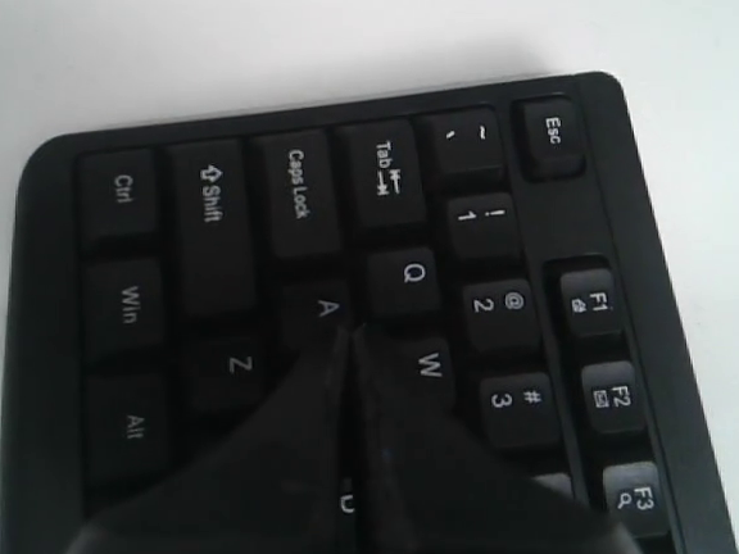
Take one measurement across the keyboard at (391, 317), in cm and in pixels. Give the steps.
Actual span ≈ 14.1 cm
Edges: (8, 317), (676, 317)
Span in the image = 676 − 8 = 668 px
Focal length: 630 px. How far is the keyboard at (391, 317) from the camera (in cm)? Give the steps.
Depth = focal length × actual span ÷ span in the image = 630 × 14.1 ÷ 668 = 13.3 cm
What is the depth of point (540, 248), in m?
0.14
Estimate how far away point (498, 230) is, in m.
0.13
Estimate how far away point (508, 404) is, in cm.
12.6
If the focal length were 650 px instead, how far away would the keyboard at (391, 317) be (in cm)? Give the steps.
Depth = focal length × actual span ÷ span in the image = 650 × 14.1 ÷ 668 = 13.7 cm
